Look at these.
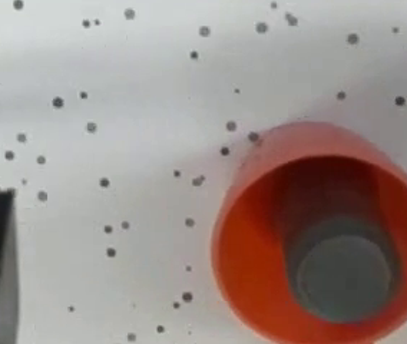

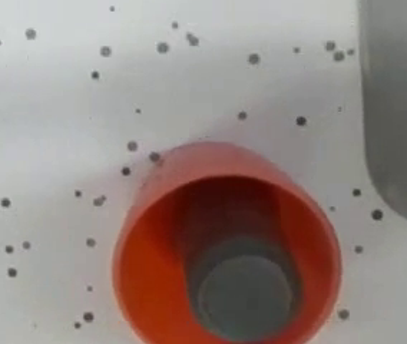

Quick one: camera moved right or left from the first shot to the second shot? Right
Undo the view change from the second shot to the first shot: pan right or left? Right
